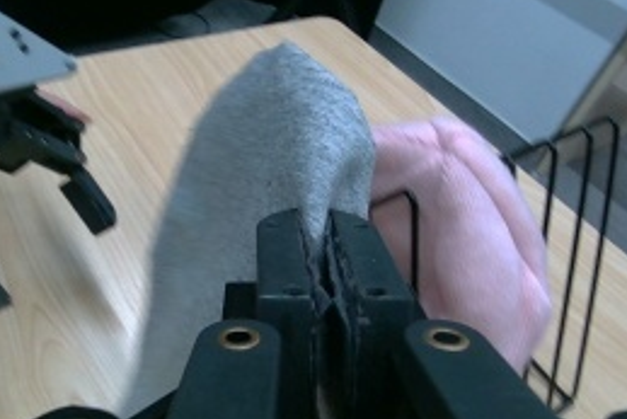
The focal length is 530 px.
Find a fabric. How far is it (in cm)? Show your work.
Pixel: (480, 238)
Edge pixels: (400, 125), (531, 354)
Size in the image = sqrt((531 - 400)**2 + (354 - 125)**2) = 264 px
Actual size ~ 11.3 cm
Distance = focal length * actual size / size in the image = 530 * 11.3 / 264 = 22.7 cm
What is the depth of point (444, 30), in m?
1.63
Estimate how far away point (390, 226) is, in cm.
22.8
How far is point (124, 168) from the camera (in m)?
0.45
